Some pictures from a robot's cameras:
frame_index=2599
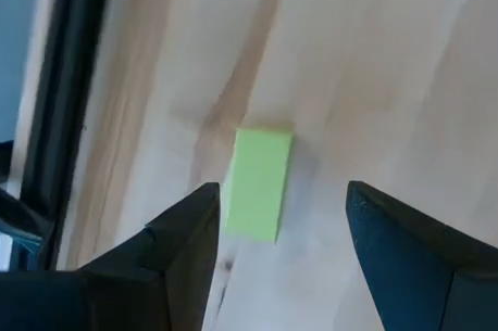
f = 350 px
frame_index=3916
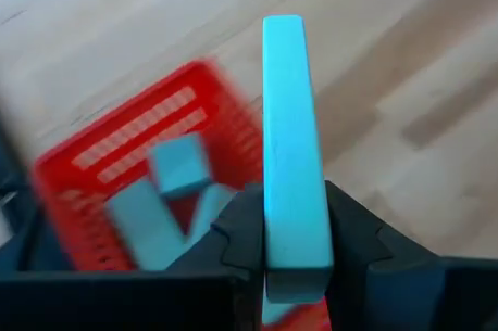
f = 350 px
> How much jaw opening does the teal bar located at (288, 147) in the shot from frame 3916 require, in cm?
Somewhere near 1.5 cm.
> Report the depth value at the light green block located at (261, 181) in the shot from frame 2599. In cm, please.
19.9 cm.
